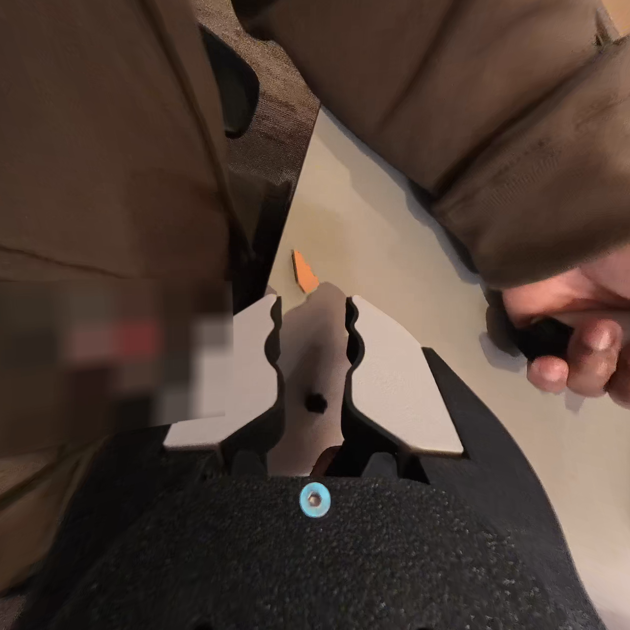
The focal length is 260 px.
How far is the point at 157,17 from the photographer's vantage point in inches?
3.96

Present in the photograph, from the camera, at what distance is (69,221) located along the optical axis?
0.086 m

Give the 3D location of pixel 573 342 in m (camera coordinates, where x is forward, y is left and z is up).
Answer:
(0.145, -0.142, -0.015)

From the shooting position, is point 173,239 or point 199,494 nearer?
point 199,494

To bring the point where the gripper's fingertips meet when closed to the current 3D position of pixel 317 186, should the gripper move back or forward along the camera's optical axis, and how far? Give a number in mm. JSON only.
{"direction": "forward", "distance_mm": 19}

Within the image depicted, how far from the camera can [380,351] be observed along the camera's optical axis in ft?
0.302

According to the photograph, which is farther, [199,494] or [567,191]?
[567,191]

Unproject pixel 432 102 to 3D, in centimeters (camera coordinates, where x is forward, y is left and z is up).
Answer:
(13.3, -5.9, 10.7)

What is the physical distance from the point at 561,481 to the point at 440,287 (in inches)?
7.24

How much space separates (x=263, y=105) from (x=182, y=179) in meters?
1.062

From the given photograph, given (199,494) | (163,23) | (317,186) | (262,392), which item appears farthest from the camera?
(317,186)

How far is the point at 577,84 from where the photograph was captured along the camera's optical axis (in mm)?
108

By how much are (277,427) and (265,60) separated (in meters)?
1.294

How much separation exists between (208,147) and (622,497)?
16.00 inches

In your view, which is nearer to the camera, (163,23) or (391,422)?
(391,422)

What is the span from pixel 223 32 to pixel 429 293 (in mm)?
1261

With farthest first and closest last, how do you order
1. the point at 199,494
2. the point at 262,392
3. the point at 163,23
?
the point at 163,23 > the point at 262,392 > the point at 199,494

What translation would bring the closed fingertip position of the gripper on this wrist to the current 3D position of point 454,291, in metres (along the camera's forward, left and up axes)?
(0.041, -0.098, 0.008)

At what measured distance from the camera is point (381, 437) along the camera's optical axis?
0.066m

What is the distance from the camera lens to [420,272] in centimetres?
18.0

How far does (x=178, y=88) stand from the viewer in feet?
0.389

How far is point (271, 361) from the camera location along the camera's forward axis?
0.104m

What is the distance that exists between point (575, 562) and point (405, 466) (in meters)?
0.282

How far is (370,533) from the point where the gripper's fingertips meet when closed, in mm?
109

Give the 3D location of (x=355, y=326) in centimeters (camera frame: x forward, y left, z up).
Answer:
(10.4, -1.6, -0.5)

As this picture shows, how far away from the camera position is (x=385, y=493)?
0.168ft

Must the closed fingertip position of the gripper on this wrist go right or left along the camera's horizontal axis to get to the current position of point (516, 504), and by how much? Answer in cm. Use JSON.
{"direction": "right", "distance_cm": 4.1}
